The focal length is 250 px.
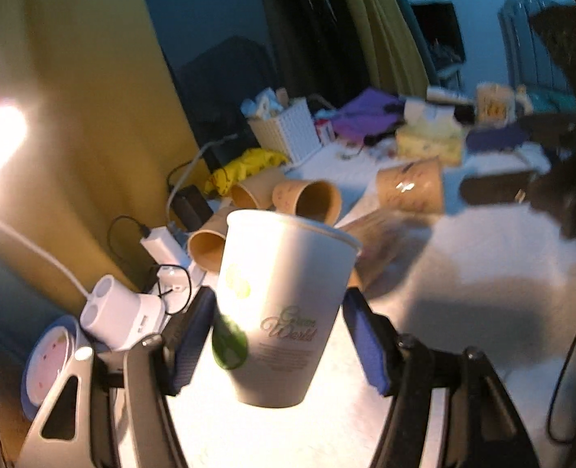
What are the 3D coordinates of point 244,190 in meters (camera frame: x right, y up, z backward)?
(-0.070, 0.069, -0.392)

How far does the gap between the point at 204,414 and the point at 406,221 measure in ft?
1.042

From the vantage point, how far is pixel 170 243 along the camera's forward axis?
1.058 ft

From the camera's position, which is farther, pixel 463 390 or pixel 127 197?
pixel 127 197

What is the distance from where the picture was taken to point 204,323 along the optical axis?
96mm

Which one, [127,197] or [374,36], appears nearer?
[127,197]

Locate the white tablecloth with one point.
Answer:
(496, 305)

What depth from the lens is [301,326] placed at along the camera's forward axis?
91 millimetres

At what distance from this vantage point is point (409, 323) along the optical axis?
7.91 inches

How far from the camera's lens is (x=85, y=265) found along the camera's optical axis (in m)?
0.256

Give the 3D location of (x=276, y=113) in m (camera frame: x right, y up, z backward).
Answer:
(-0.020, 0.232, -0.442)

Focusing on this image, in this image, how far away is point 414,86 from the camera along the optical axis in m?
0.883

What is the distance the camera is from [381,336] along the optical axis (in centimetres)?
8.0

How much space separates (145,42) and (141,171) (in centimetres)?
20.5

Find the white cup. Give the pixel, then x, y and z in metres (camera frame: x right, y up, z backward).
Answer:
(284, 311), at (-0.001, -0.029, -0.090)

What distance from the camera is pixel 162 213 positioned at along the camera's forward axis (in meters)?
0.357

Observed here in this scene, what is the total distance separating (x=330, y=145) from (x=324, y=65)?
2.220 feet

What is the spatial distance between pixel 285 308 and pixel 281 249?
2.2 cm

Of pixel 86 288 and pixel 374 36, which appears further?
pixel 374 36
